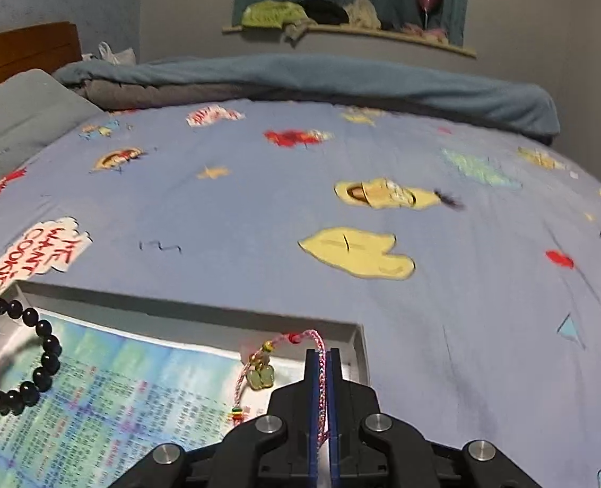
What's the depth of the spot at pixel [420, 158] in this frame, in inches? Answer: The distance from the camera to the spot at pixel [420, 158] is 20.3 inches.
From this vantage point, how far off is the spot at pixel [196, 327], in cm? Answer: The spot at pixel [196, 327] appears at a camera distance of 18.6 centimetres.
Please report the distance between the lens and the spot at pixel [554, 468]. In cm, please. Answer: Seen from the camera, the spot at pixel [554, 468] lies at a depth of 10.5 centimetres.
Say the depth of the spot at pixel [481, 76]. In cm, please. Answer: The spot at pixel [481, 76] sits 171.1 centimetres from the camera.
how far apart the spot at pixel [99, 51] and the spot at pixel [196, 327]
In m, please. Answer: The estimated distance from the spot at pixel [196, 327] to the spot at pixel [99, 51] is 2.094 metres.
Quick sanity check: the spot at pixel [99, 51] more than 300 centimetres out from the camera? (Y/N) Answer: N.
